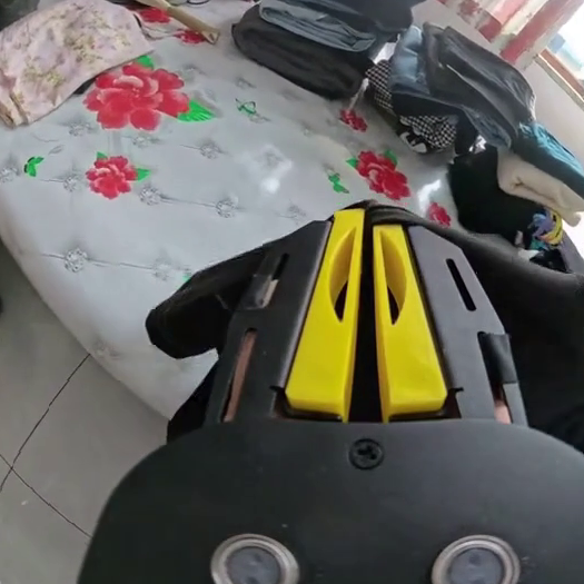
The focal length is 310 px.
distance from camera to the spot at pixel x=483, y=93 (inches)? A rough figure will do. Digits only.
19

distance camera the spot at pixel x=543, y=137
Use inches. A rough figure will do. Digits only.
21

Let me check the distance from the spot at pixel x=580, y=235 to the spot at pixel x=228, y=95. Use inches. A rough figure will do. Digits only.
61

